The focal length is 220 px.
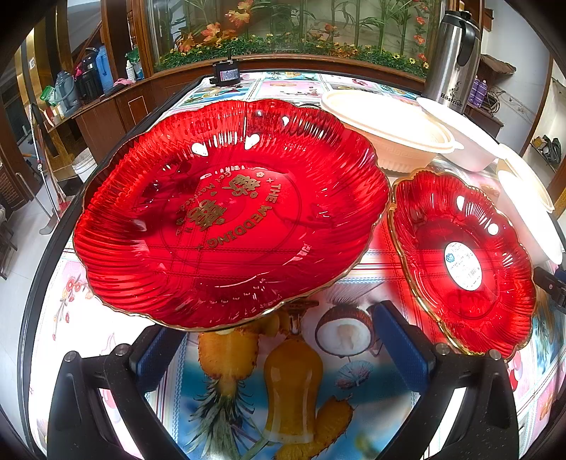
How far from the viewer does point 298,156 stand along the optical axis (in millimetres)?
176

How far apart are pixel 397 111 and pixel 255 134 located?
0.614 feet

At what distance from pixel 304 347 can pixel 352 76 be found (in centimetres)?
62.7

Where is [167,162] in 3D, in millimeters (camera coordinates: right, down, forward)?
(-110, -72, 177)

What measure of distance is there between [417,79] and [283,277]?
1.457m

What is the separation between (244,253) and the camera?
0.443 ft

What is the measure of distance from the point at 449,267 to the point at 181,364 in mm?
187

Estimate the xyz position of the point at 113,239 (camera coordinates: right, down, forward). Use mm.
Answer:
(-121, 1, 121)

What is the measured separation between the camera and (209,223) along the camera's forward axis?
5.90 inches

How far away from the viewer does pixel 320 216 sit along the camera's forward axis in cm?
15.0

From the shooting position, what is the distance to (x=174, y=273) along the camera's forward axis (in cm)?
12.5

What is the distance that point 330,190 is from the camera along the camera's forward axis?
0.156 metres

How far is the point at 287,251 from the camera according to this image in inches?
5.33

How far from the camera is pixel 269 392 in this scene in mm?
88

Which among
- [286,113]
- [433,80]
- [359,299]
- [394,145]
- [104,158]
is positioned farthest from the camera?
[433,80]

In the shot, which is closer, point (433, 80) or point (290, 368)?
point (290, 368)

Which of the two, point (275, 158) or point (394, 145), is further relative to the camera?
point (275, 158)

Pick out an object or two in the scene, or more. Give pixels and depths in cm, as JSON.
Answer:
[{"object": "big red plate", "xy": [230, 212], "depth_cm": 15.6}, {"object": "worktop", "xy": [353, 396], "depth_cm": 8.5}]
